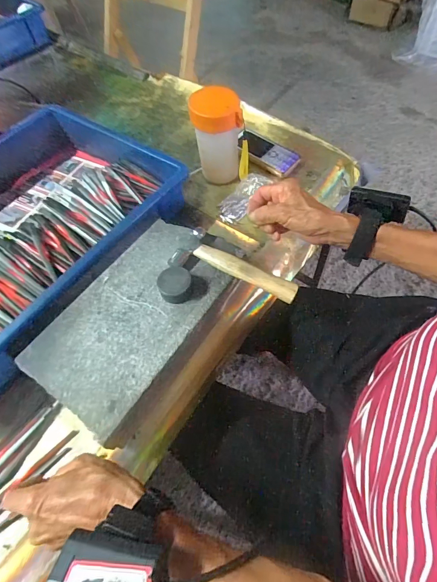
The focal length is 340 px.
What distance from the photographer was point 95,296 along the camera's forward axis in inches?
15.93

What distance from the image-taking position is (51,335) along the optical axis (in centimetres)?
38.3

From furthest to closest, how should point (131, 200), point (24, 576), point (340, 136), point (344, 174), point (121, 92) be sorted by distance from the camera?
point (340, 136), point (121, 92), point (344, 174), point (131, 200), point (24, 576)

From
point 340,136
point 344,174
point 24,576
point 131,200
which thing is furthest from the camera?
point 340,136

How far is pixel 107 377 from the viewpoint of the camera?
1.172 ft

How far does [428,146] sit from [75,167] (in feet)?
4.794

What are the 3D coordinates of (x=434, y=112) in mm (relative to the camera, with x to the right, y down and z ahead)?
(1063, -878, 1495)

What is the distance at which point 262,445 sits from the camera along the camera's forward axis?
433 mm

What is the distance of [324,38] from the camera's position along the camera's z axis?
73.48 inches

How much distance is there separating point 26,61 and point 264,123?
1.791 feet

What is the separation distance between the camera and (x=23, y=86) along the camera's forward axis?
70.8 cm

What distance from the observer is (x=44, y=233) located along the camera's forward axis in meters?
0.450

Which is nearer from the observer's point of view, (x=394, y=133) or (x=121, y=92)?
(x=121, y=92)

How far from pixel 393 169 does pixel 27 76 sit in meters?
1.249

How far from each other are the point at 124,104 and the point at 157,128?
106 mm

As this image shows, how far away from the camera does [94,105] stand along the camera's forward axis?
67.6 cm

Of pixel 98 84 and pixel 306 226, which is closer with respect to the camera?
pixel 306 226

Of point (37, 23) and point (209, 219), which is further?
point (37, 23)

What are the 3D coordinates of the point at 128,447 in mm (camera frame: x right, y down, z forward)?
(-91, 162, 382)

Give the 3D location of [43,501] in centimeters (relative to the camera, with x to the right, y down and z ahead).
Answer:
(-13.5, 16.5, 29.9)

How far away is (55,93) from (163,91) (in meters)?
0.209

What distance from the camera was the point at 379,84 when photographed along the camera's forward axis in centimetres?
160.1

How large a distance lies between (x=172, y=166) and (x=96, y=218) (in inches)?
5.00
